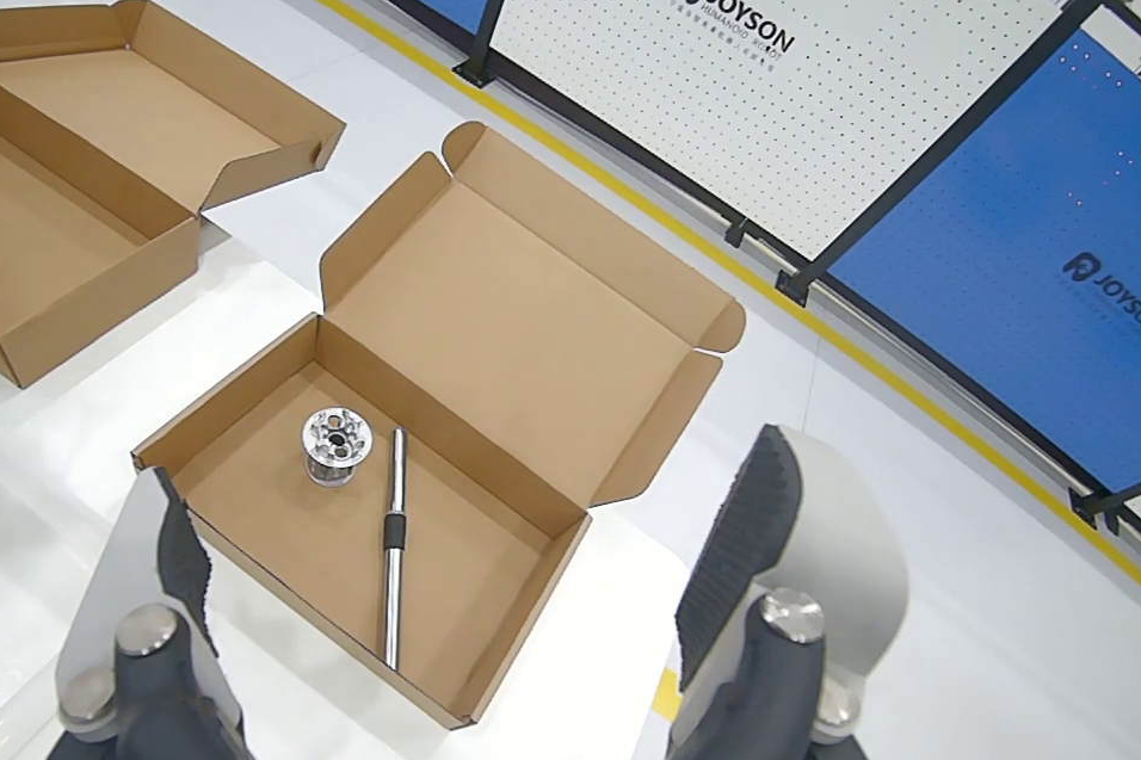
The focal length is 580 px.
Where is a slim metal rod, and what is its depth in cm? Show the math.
Position in the image: (401, 437)
Edges: (387, 664), (400, 427)
Apparent size = sqrt((400 - 387)^2 + (664 - 427)^2) = 237 px
Physical size: about 19.8 cm
Depth = focal length * physical size / apparent size = 580 * 19.8 / 237 = 48.5 cm
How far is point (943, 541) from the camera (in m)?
1.437
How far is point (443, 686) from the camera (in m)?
0.462
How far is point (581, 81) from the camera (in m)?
1.650
